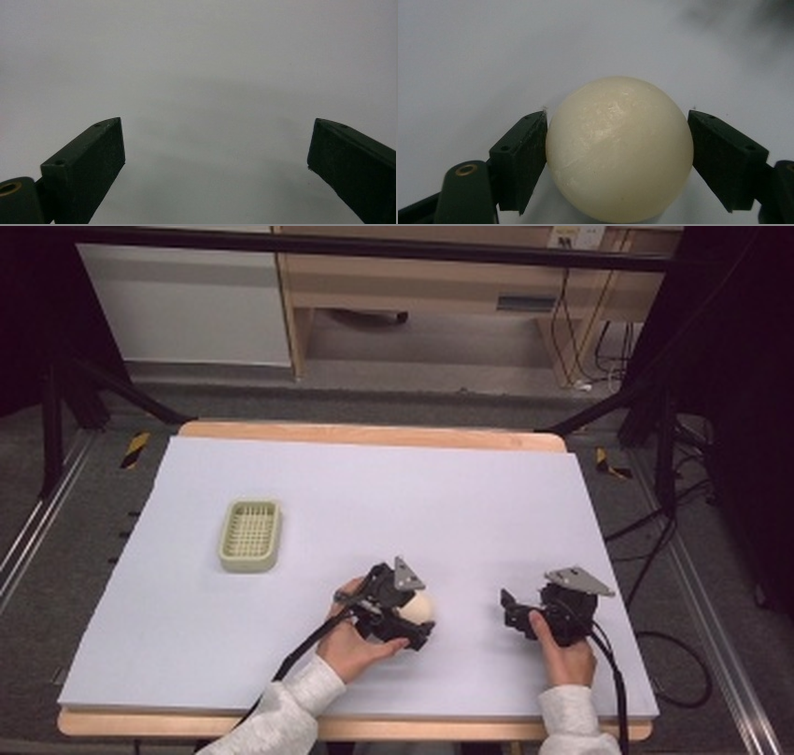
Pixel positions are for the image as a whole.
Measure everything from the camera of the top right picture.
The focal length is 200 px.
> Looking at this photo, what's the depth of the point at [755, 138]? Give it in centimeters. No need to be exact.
Looks like 12 cm.
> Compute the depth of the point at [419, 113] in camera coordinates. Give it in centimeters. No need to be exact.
Roughly 13 cm from the viewpoint.
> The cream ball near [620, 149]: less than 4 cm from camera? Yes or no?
no
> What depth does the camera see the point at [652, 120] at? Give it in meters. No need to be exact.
Roughly 0.08 m.
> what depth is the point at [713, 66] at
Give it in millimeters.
Roughly 144 mm.
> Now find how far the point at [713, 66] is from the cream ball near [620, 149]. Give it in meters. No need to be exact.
About 0.11 m.
